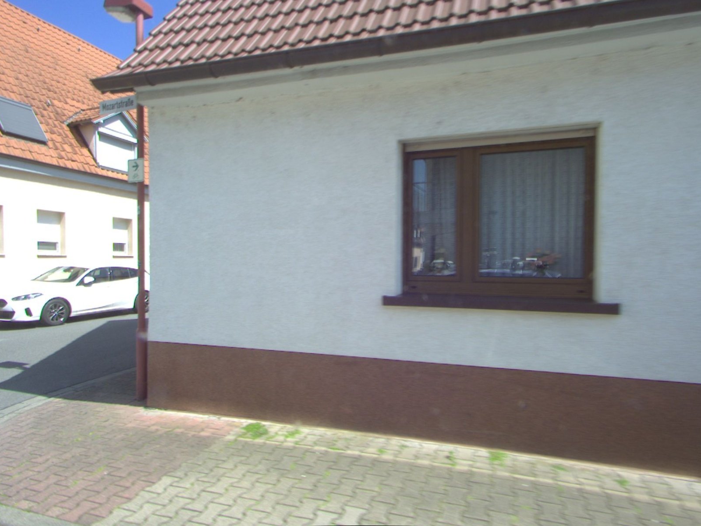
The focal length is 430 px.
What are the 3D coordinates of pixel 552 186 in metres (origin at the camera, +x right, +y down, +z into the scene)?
(1.79, -0.65, 3.77)

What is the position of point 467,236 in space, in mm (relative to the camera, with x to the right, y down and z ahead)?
(1019, -216, 3689)

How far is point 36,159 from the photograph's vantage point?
41.2ft

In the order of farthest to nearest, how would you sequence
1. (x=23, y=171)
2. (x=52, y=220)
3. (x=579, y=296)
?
(x=52, y=220) → (x=23, y=171) → (x=579, y=296)

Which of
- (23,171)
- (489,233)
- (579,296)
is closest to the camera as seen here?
(579,296)

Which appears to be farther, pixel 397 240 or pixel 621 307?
pixel 397 240

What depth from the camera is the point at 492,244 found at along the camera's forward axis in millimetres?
3888

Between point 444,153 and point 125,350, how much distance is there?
6495 mm

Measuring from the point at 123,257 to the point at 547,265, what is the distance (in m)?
15.4

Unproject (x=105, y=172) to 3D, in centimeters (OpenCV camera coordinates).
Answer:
(-817, -290, 1471)

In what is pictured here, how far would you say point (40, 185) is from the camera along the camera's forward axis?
12.9 metres

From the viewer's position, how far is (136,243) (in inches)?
634

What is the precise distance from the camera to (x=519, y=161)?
3817 mm

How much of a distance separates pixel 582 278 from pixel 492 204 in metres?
0.98

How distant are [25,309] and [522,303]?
11.2 m

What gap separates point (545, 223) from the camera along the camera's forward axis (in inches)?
150

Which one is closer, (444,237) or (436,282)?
(436,282)

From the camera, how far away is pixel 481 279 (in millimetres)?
3615

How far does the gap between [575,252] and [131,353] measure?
6842 millimetres

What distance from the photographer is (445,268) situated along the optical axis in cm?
391

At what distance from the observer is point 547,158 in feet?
12.3

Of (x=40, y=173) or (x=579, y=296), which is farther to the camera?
(x=40, y=173)

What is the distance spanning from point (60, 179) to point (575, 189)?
48.0 feet
